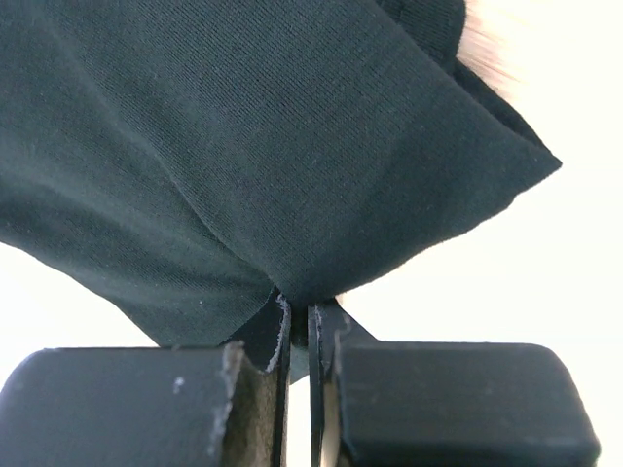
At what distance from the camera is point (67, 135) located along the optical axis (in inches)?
6.11

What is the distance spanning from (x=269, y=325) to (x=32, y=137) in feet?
0.466

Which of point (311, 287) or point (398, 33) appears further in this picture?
point (311, 287)

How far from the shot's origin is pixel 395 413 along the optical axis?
0.099ft

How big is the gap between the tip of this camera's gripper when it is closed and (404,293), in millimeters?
40

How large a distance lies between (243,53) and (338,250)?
6.7cm

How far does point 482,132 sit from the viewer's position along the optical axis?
0.109 meters

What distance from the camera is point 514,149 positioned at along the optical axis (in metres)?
0.108

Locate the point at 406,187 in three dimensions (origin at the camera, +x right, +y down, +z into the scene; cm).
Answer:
(2.9, -1.5, 11.8)

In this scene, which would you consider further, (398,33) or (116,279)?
(116,279)

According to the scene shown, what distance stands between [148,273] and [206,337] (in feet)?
0.128

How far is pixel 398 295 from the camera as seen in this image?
0.153 m

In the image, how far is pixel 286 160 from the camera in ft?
0.399

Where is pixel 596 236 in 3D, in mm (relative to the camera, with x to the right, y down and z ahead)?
(91, 0, 121)

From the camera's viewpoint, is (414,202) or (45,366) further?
(414,202)

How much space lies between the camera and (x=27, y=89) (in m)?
0.152

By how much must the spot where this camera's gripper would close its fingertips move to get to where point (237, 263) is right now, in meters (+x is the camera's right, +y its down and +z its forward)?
(-0.026, -0.007, 0.000)

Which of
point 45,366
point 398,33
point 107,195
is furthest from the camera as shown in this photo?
point 107,195

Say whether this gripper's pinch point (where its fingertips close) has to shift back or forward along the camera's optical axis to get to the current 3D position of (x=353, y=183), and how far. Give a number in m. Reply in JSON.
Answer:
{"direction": "back", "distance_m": 0.030}

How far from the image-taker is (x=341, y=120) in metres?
0.114

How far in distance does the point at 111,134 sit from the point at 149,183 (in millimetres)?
24

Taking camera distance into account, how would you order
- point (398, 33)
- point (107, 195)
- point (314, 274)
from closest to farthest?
point (398, 33) → point (314, 274) → point (107, 195)

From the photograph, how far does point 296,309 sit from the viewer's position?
0.107 m

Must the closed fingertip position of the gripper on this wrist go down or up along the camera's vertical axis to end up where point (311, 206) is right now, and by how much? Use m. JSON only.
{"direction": "up", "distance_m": 0.028}

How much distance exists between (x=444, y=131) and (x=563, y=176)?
0.041m

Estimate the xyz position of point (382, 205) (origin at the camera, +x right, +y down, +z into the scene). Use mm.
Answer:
(22, -9, 121)
